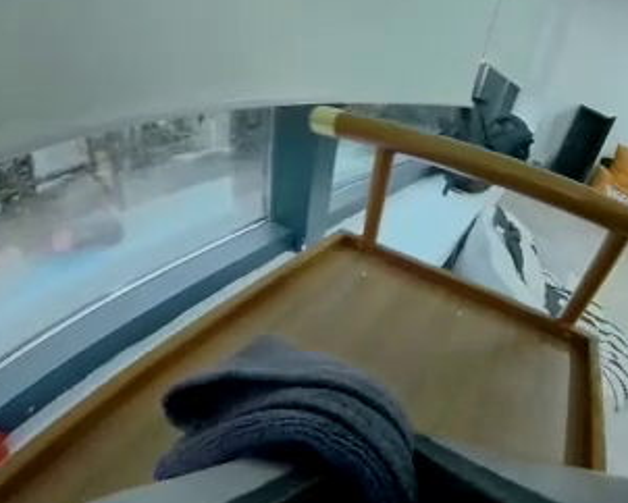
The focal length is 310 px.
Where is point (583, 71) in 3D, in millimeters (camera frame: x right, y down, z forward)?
(2505, -1871, 2161)

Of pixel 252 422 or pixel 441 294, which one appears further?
pixel 441 294

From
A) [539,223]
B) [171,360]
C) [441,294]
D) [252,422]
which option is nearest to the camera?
[252,422]

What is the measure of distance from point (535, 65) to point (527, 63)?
634 millimetres

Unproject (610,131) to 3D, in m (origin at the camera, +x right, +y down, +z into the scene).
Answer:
(2.862, -1.303, 2.191)

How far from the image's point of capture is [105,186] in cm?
50.2

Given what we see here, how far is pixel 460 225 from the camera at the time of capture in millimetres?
1040

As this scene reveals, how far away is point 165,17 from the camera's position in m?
0.270

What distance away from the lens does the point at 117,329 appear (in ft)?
1.598

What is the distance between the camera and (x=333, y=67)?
0.479 meters

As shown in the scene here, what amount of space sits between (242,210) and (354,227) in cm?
33.0

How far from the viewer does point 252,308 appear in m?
0.260

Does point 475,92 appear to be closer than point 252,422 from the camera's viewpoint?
No

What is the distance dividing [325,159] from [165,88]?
0.388 m

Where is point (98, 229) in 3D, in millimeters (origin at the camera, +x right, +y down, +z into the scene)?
(-376, -42, 521)

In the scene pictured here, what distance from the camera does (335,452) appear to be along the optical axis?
75 mm

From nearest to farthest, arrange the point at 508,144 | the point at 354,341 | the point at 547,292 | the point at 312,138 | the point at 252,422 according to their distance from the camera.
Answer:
the point at 252,422 < the point at 354,341 < the point at 312,138 < the point at 547,292 < the point at 508,144

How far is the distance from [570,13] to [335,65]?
3005mm

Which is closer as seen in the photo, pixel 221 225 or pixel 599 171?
pixel 221 225

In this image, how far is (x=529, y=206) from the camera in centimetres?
237.6

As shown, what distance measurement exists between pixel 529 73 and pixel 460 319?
9.051 ft

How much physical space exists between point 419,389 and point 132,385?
0.194 metres

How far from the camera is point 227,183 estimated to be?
2.268 ft
